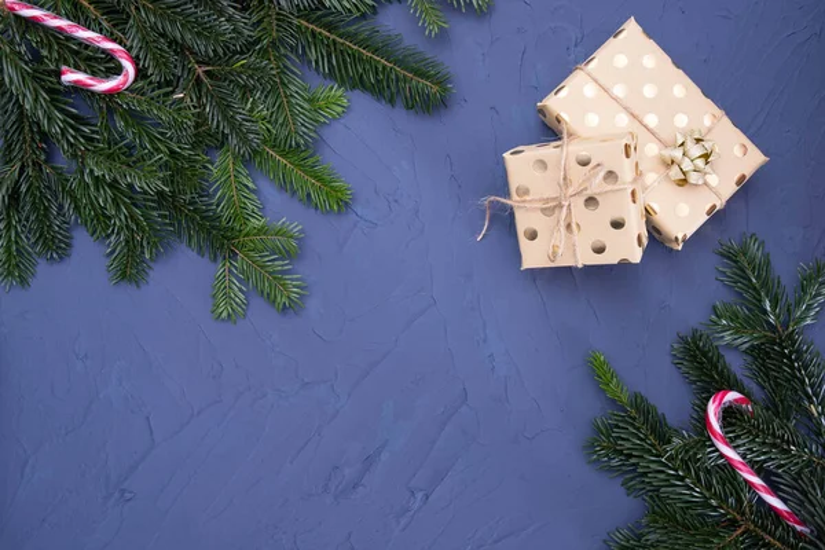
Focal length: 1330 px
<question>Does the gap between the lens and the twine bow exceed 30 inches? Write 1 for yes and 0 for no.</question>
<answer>1</answer>
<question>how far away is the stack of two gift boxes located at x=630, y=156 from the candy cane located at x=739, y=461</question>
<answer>10.4 inches</answer>
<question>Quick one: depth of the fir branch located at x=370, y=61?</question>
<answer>44.1 inches</answer>
